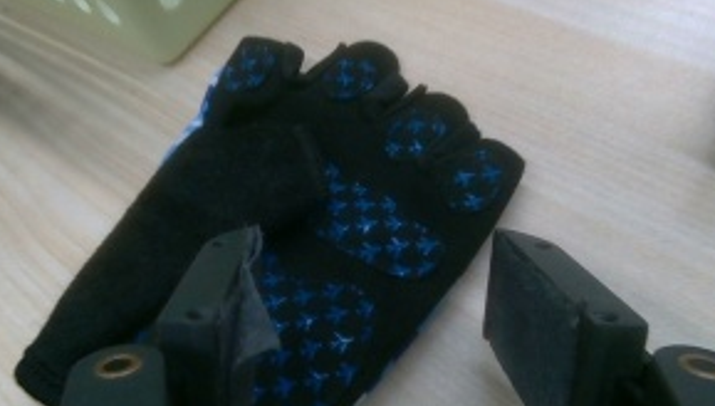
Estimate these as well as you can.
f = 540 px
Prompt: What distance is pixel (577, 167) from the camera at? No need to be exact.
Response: About 14 cm.

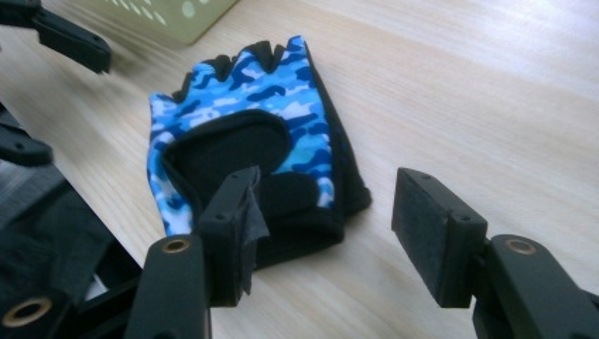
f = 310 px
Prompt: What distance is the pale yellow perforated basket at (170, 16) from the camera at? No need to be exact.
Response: About 20 cm.

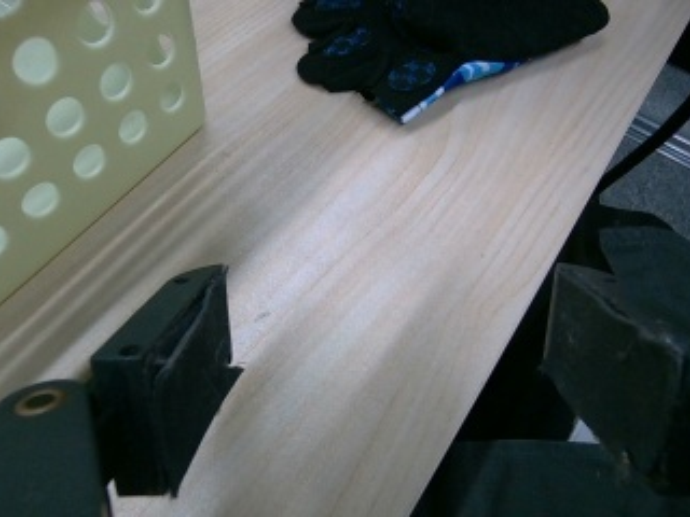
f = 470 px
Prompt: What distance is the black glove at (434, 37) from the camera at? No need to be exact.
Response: About 17 cm.

